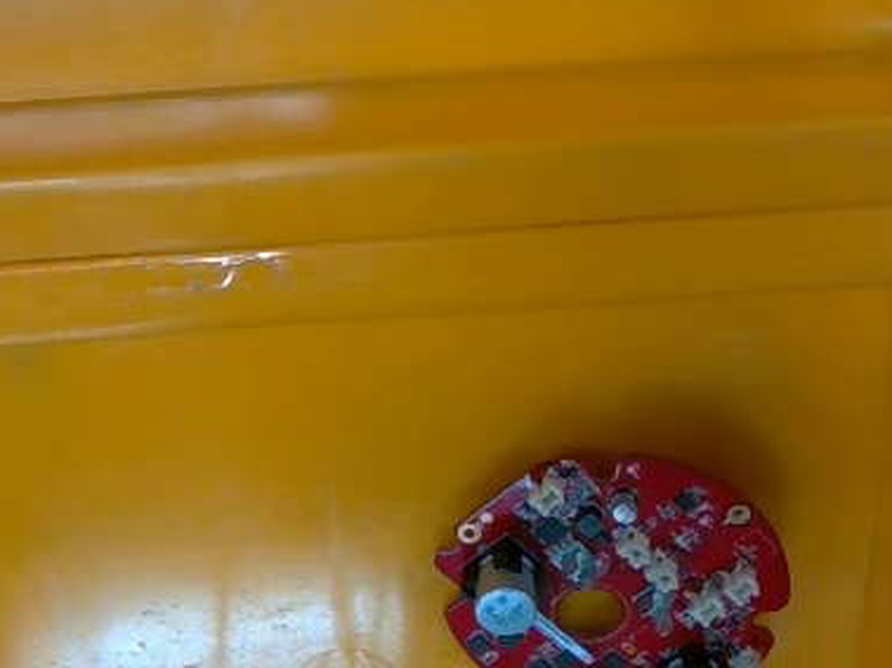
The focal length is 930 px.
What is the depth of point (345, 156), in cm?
15.5
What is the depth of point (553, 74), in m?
0.21
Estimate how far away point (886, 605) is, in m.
0.26
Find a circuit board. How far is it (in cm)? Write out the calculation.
Position in the image: (666, 555)
Endpoints: (462, 591), (790, 581)
Size in pixels = sqrt((790 - 462)^2 + (591 - 581)^2) = 328 px
Actual size ≈ 8.6 cm
Distance from the camera = focal length * actual size / size in pixels = 930 * 8.6 / 328 = 24.4 cm
